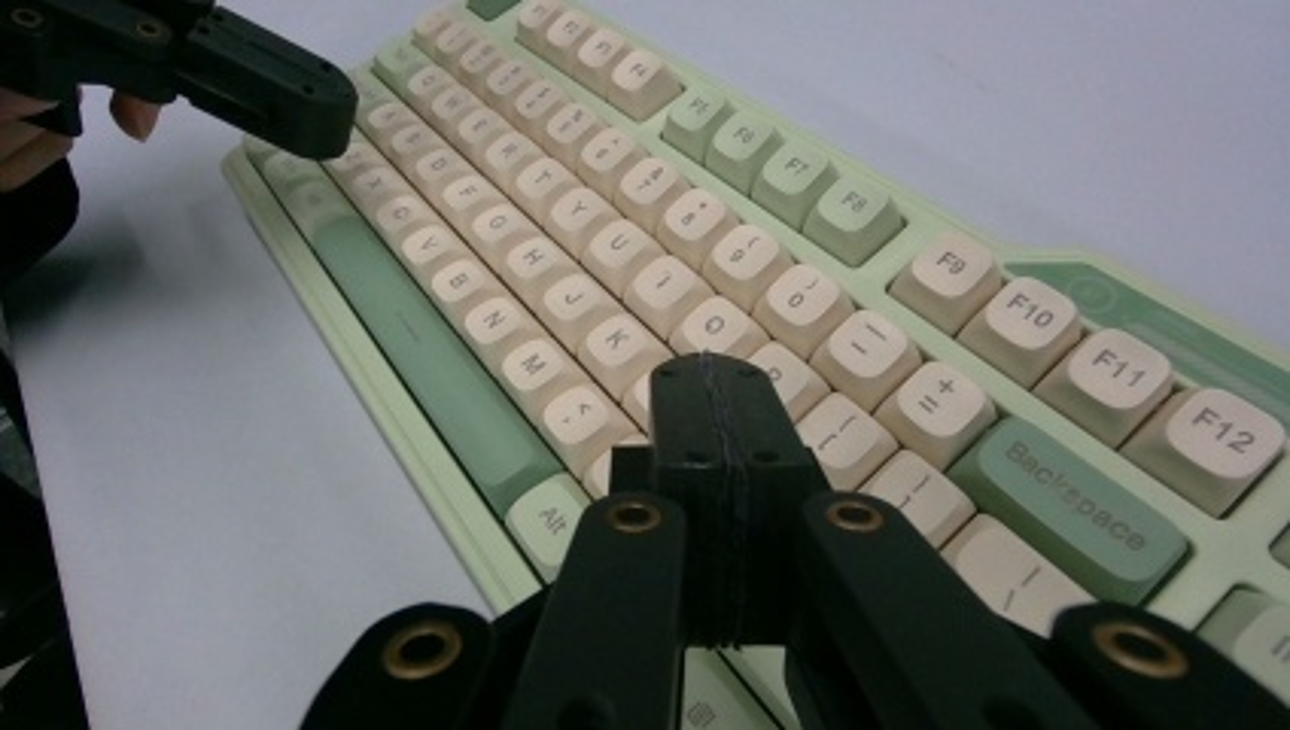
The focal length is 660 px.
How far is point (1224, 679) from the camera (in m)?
0.048
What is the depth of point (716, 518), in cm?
7.3
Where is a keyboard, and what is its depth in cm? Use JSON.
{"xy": [576, 220], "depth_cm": 18.3}
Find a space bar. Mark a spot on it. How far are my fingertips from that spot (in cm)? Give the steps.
Where the fingertips would meet: pixel (696, 403), depth ≈ 11.2 cm
Space bar: pixel (503, 454), depth ≈ 15.0 cm
Forward = object depth - fingertip depth = 15.0 - 11.2 = 3.8 cm
Right of the fingertips ≈ -4.1 cm
Down from the fingertips ≈ 1.4 cm
Straight-line distance = √(forward² + right² + down²) = √(3.8² + (-4.1)² + 1.4²) = 5.8 cm
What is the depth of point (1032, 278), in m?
0.138
